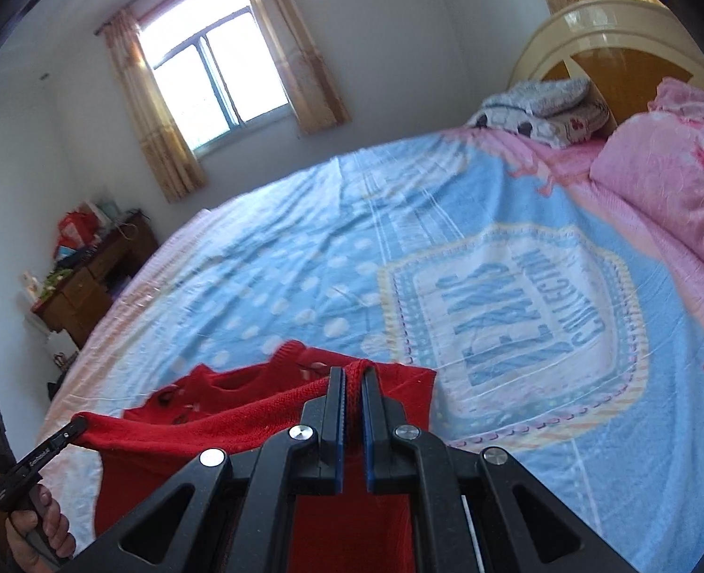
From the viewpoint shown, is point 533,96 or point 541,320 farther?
point 533,96

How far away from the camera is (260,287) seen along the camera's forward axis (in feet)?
1.560

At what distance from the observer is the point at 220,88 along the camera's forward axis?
1.573 meters

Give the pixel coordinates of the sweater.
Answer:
(233, 413)

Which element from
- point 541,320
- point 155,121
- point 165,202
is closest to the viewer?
point 541,320

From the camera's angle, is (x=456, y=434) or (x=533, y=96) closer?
(x=456, y=434)

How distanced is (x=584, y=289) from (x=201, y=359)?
1.669 ft

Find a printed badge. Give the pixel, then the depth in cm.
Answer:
(509, 305), 27.7 cm

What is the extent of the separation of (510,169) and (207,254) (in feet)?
2.624

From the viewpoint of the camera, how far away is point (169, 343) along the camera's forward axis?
43.1 centimetres

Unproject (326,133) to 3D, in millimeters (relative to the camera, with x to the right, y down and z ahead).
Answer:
(-168, -1037, 1762)

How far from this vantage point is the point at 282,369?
290mm

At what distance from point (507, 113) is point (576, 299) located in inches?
37.89

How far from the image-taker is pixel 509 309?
0.273 metres

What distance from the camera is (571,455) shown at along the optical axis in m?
0.140

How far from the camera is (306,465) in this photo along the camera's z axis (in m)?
0.065

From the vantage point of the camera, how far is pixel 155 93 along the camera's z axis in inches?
54.00

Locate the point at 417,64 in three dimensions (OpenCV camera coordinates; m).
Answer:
(0.439, -1.482, 1.469)

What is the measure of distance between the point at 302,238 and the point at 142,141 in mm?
2041

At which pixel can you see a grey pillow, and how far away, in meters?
[542, 103], 0.658 meters
